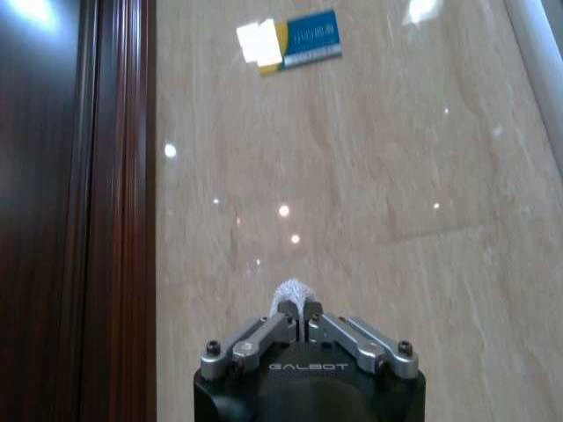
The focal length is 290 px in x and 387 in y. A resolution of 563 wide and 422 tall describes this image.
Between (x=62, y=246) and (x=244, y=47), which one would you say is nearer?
(x=244, y=47)

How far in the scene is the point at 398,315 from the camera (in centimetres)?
31.2

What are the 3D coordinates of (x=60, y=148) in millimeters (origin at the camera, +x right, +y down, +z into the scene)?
(-449, -100, 554)

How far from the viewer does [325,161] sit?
36.0 centimetres

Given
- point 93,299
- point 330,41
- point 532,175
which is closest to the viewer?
point 532,175

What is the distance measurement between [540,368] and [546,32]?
0.296 meters

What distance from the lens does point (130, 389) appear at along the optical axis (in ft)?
1.058

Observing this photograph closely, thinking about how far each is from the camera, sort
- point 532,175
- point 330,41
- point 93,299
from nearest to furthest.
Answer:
point 532,175 < point 330,41 < point 93,299

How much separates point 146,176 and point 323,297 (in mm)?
261

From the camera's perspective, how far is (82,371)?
0.455 metres

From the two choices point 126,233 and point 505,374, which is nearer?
point 505,374

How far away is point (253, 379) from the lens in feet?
0.388

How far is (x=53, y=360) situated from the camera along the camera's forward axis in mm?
465

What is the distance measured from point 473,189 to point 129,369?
16.91 inches

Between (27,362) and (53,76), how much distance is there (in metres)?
0.422

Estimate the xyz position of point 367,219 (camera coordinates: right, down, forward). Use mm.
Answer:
(96, 4, 338)

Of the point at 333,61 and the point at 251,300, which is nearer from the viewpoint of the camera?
the point at 251,300

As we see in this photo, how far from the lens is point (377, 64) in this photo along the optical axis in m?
0.376

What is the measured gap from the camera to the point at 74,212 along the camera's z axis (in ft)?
1.705

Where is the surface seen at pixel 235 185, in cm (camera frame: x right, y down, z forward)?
(-6.7, -3.0, 37.1)

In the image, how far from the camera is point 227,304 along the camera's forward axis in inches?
13.47

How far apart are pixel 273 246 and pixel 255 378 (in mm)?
230

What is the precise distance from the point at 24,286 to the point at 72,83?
30.9 centimetres
